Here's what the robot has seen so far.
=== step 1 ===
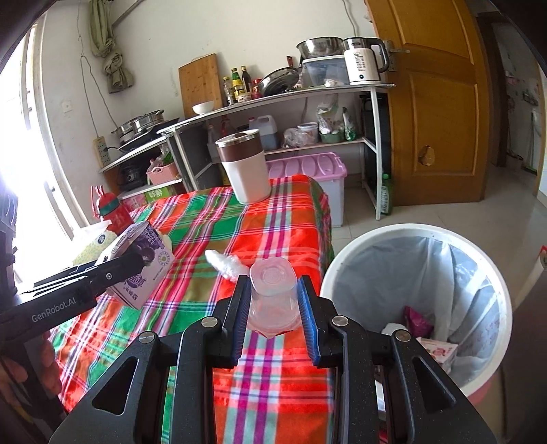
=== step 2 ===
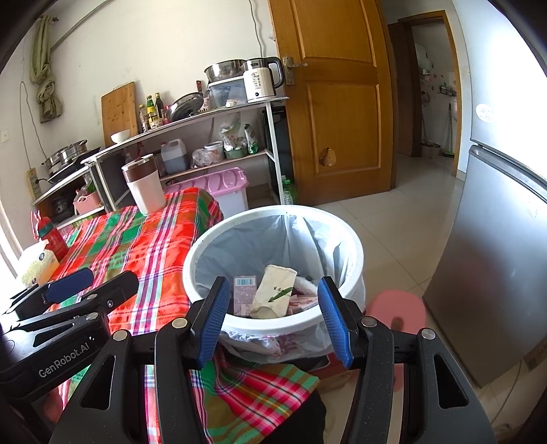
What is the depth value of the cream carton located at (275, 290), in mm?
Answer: approx. 292 mm
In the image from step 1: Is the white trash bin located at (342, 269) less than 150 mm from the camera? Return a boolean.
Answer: false
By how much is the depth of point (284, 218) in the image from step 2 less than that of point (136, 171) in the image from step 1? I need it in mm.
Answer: 827 mm
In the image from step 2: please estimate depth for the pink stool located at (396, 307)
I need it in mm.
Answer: approx. 510 mm
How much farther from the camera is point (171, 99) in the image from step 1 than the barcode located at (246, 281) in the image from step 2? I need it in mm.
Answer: 890 mm
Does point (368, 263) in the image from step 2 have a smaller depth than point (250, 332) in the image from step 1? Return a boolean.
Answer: false
